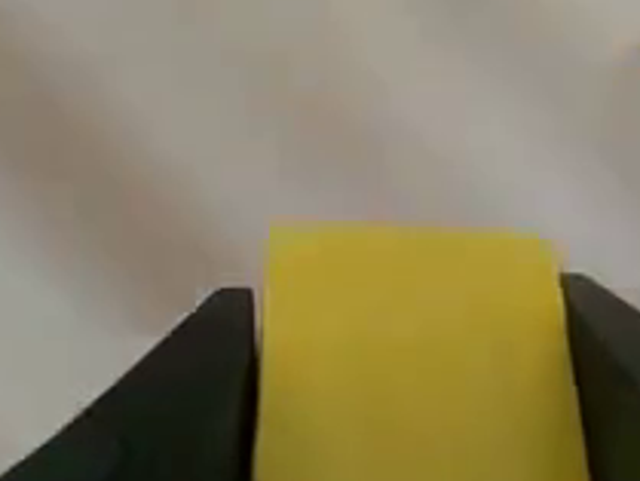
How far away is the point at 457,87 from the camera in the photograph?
0.228m

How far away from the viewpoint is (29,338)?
9.76 inches

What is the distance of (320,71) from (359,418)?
5.73 inches

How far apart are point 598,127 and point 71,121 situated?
123mm

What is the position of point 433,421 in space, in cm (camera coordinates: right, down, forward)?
(1.0, 1.6, 9.0)

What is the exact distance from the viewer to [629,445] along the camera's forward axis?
7.8cm

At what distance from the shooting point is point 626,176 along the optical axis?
9.51 inches

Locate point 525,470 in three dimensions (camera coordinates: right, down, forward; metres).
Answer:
(0.018, 0.020, 0.088)

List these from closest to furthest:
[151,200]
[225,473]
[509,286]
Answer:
[225,473], [509,286], [151,200]

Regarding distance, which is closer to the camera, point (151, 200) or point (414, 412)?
point (414, 412)

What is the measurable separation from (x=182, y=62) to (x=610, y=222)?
0.364 feet

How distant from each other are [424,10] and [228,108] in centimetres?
5.0

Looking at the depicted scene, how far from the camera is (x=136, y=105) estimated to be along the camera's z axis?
0.224m

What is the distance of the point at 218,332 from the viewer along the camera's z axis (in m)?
0.092

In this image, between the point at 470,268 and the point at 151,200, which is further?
the point at 151,200

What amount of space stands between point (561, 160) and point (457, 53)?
37 millimetres

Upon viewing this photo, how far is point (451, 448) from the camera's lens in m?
0.089

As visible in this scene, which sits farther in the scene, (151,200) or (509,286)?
(151,200)

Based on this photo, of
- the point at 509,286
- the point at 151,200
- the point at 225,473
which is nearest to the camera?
the point at 225,473

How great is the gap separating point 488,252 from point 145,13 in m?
0.138

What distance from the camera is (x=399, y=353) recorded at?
0.306 feet

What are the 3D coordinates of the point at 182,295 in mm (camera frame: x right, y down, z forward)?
(-34, 13, 246)

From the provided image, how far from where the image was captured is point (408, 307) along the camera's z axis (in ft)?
0.314
